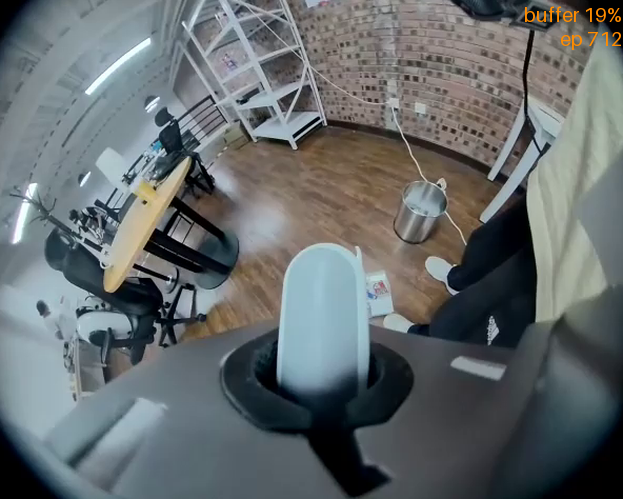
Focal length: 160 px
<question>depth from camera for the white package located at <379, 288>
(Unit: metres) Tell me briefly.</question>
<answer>The white package located at <379, 288> sits about 0.839 metres away.</answer>
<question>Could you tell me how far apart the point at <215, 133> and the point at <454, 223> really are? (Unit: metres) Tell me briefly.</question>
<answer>5.045 metres</answer>
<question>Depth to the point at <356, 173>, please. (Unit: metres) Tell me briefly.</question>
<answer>It's roughly 1.230 metres from the lens.</answer>
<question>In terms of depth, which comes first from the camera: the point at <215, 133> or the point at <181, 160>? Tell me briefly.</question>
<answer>Looks like the point at <181, 160>.</answer>
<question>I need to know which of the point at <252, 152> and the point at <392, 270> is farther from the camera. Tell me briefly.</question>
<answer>The point at <252, 152>, it's more distant.</answer>
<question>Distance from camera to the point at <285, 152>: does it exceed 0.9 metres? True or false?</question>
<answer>True</answer>
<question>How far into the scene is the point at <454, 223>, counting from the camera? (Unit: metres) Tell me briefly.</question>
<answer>I'd say 0.832 metres.</answer>
